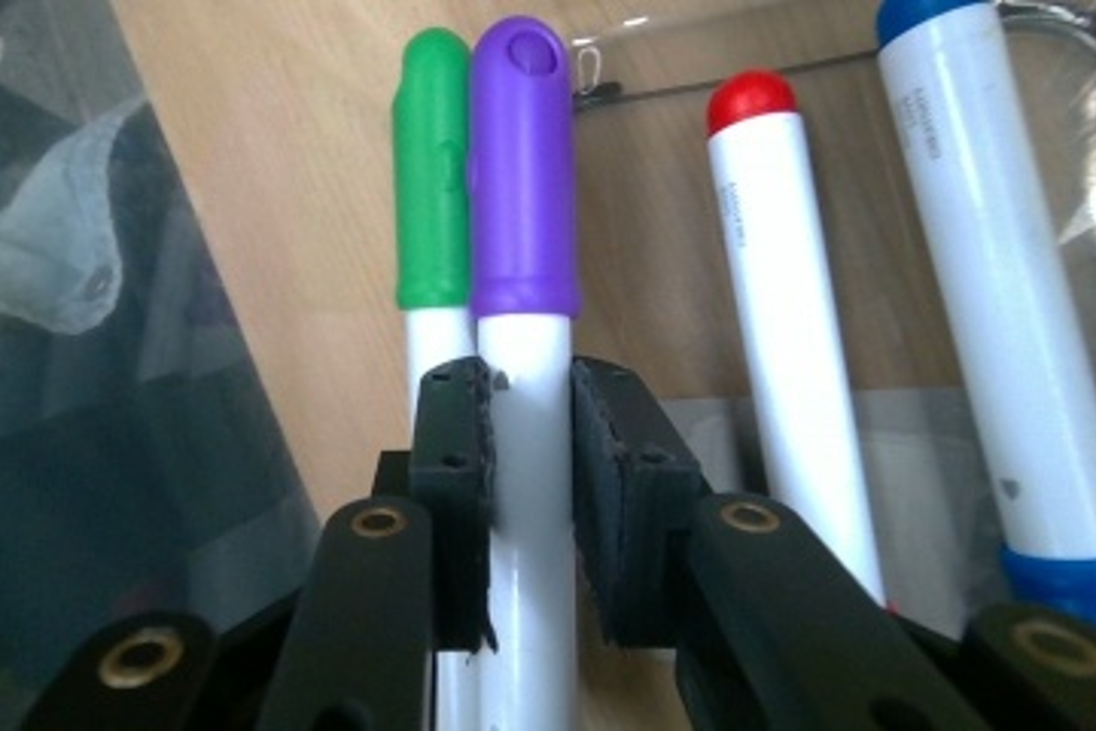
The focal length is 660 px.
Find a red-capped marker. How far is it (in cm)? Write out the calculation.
Position in the image: (777, 290)
Endpoints: (747, 350), (839, 333)
Size in pixels = √((839 − 747)² + (350 − 333)²) = 94 px
Physical size ≈ 1.4 cm
Depth = focal length × physical size ÷ size in pixels = 660 × 1.4 ÷ 94 = 9.8 cm
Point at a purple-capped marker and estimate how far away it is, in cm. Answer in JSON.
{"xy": [522, 306], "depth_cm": 8.8}
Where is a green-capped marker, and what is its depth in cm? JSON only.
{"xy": [430, 184], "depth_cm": 9.2}
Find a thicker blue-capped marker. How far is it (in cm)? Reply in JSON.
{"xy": [994, 275], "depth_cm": 9.5}
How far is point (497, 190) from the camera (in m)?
0.089
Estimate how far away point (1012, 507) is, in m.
0.096
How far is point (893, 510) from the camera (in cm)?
11.7
